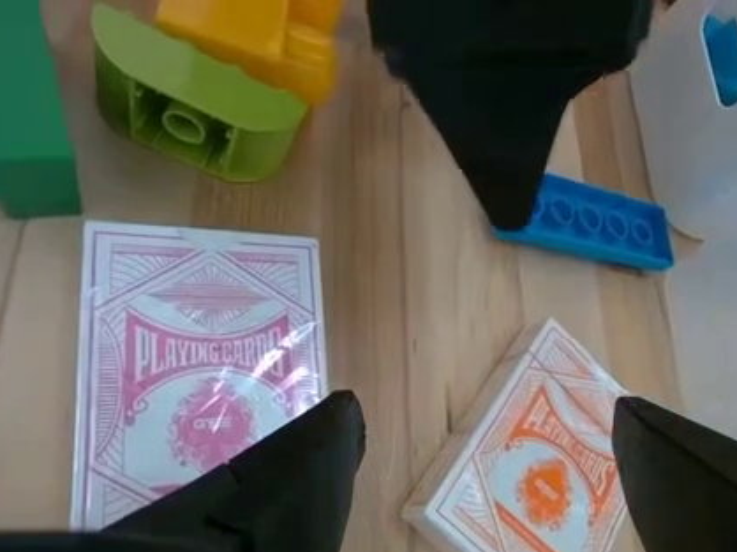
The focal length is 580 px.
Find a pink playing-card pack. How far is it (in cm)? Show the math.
Location: (200, 367)
Endpoints: (76, 374), (324, 384)
Apparent size = √((324 - 76)² + (384 - 374)²) = 248 px
True size ≈ 6.4 cm
Distance = focal length · true size / apparent size = 580 · 6.4 / 248 = 15.0 cm
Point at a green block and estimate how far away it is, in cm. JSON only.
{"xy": [6, 108], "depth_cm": 14.3}
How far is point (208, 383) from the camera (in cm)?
15.7
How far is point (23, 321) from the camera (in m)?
0.157
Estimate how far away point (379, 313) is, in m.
0.209
